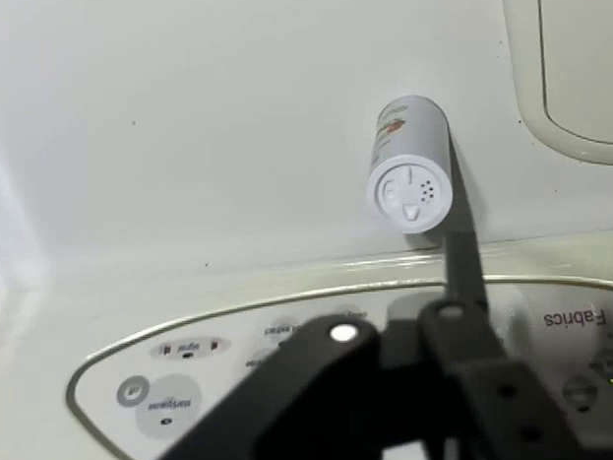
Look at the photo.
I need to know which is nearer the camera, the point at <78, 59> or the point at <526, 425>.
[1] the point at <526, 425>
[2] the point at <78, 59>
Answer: [1] the point at <526, 425>
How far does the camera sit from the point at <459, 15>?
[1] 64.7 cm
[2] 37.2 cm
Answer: [2] 37.2 cm
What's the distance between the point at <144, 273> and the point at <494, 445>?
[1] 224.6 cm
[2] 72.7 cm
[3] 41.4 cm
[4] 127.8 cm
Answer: [3] 41.4 cm
